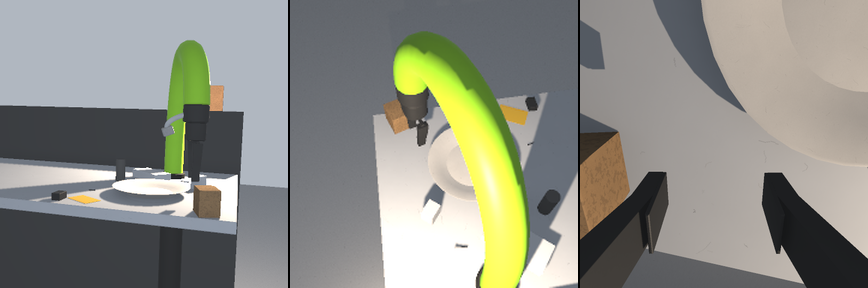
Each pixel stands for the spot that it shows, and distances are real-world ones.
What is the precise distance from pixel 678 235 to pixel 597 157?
111mm

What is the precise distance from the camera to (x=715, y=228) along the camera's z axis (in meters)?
0.226

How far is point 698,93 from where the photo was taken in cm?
18.3

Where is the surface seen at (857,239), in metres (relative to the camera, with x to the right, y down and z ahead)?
(0.124, 0.089, 0.235)

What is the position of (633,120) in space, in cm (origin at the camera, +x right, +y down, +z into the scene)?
(-6.9, -1.8, 18.9)

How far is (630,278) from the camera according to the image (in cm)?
127.9

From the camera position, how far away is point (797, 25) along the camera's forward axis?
16.6 cm

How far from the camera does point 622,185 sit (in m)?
0.194

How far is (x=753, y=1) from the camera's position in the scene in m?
0.154

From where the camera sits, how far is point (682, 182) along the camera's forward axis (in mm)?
209

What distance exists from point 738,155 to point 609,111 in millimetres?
104

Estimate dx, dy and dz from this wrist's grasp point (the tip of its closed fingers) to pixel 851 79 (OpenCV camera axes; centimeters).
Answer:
(9.5, -7.0, 4.3)

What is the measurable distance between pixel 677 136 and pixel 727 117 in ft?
0.136

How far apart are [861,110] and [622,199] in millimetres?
191

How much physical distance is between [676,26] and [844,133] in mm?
138

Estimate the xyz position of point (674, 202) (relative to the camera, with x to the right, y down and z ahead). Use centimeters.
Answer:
(-4.3, 5.1, 21.6)

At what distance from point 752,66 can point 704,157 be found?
80 millimetres

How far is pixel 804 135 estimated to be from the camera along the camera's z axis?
17.6 centimetres

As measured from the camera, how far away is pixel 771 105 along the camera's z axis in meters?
0.170
